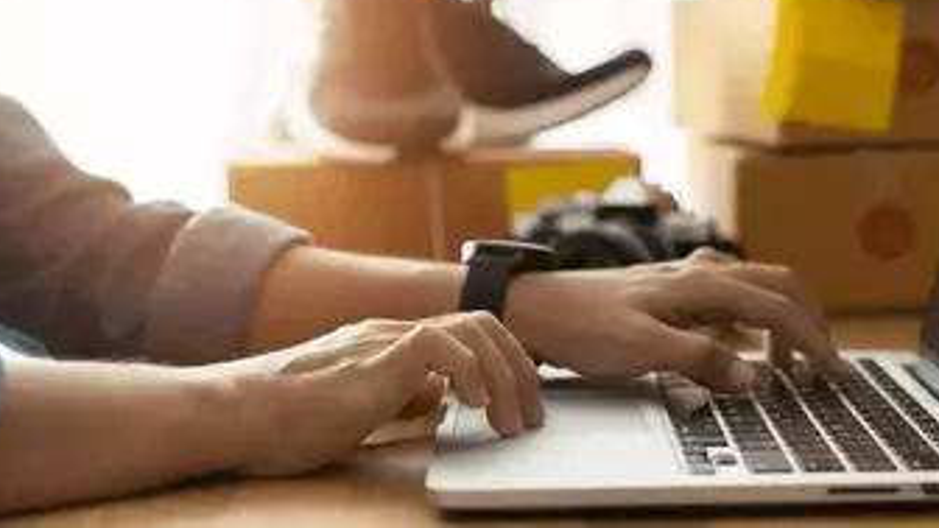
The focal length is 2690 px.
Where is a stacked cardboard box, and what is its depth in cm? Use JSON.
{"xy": [417, 194], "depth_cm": 199.9}
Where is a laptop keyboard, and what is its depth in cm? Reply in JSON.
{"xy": [811, 426], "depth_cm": 145.4}
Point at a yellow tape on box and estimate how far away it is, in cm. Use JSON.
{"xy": [836, 57], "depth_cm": 190.8}
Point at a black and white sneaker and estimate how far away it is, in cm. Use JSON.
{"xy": [420, 51], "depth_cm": 198.6}
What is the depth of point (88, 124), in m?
2.31
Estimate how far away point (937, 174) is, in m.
1.92
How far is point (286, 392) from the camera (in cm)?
140.4
